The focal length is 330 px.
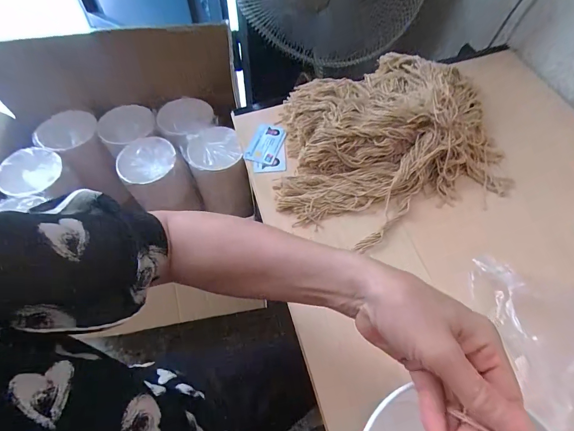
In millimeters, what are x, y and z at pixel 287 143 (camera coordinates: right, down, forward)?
(0, -128, 592)

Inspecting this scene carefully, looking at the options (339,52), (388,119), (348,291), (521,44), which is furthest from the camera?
(339,52)

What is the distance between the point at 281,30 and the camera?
852mm

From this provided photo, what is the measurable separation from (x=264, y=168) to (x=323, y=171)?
0.331 feet

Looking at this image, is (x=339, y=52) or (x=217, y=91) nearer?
(x=339, y=52)

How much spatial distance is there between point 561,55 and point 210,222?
2.387 feet

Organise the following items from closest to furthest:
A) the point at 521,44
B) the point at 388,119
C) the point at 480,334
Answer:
1. the point at 480,334
2. the point at 388,119
3. the point at 521,44

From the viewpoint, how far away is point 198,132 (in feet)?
3.307

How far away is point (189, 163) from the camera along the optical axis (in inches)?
37.19

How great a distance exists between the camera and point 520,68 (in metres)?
0.672

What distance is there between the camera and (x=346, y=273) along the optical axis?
0.253 meters

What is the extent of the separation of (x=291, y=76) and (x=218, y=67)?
0.723ft

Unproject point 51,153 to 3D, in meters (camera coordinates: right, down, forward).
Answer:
(-0.686, -0.180, 0.953)

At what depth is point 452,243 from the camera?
0.492 m

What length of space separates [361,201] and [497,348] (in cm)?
30.9

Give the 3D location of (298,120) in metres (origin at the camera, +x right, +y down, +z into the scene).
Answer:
(0.020, -0.166, 0.579)

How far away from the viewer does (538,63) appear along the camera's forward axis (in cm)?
66.3

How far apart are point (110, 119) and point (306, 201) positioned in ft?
2.786

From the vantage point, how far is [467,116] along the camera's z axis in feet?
1.826

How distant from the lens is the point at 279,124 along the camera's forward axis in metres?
0.622

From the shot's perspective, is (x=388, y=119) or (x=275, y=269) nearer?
(x=275, y=269)

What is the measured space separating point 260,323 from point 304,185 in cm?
38.6
